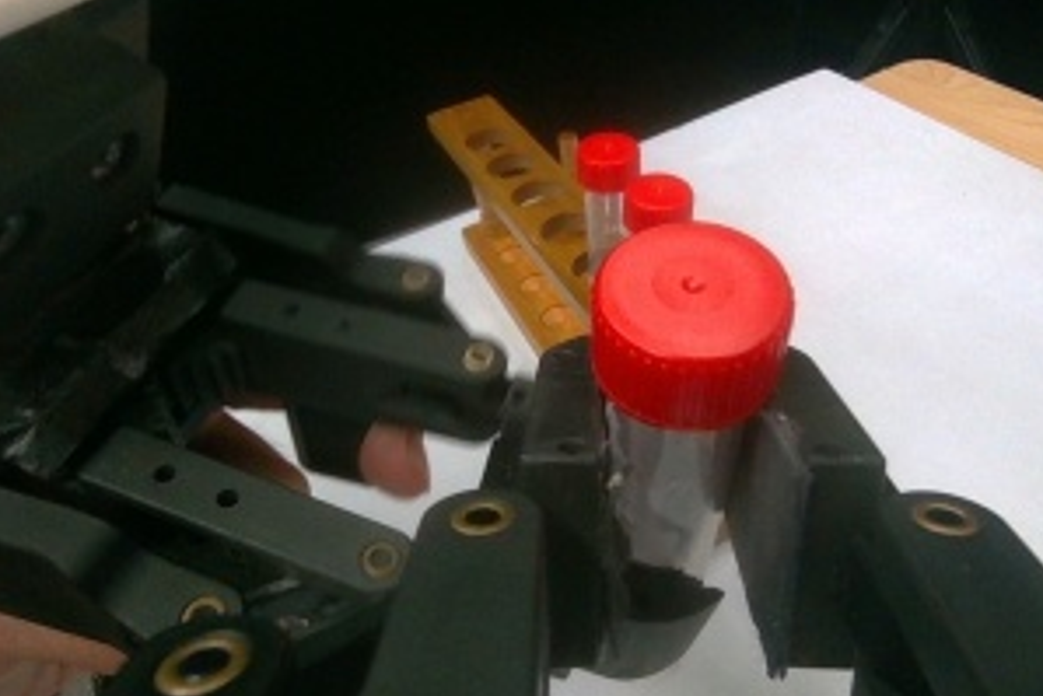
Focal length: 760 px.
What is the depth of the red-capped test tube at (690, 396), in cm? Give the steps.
Actual size ≈ 1.5 cm
Opposite edges: (597, 373), (753, 412)
Size in the image = √((753 - 597)² + (412 - 373)²) = 161 px
Distance from the camera = focal length · actual size / size in the image = 760 · 1.5 / 161 = 7.1 cm
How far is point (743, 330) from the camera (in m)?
0.065
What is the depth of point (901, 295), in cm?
36.6
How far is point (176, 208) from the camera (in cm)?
13.5
